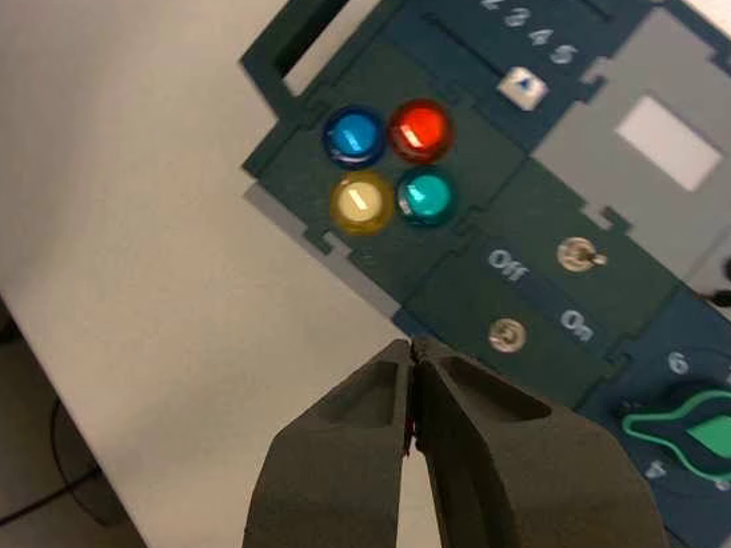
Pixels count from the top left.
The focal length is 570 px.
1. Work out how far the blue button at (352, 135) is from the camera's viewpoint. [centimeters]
Approximately 27.8 cm.
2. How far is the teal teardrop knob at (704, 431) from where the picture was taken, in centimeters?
Approximately 25.9 cm.
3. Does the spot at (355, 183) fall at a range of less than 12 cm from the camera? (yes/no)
No.
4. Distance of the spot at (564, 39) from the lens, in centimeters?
Approximately 27.8 cm.
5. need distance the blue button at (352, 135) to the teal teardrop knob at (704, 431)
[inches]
Approximately 8.5 in.
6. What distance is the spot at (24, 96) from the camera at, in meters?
Approximately 0.394 m.
